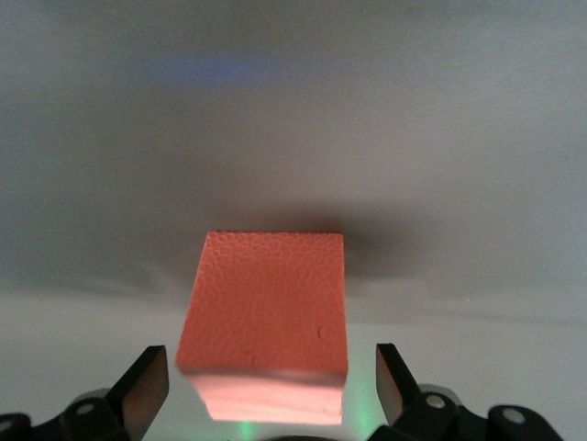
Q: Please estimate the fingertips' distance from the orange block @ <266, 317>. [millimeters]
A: 45
